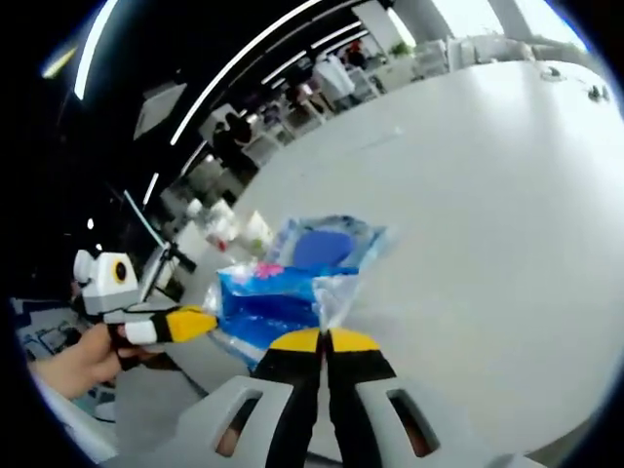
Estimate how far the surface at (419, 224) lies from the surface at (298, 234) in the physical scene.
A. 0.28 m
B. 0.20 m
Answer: B
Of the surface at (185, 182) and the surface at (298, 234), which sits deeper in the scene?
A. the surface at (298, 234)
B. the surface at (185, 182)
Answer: B
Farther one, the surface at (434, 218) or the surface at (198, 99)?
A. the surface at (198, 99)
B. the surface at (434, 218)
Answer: A
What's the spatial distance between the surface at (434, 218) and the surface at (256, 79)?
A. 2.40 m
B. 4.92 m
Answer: B
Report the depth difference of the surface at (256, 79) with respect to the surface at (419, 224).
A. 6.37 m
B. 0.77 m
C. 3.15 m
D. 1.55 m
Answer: C
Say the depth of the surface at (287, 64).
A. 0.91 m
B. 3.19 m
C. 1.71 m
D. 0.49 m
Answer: B
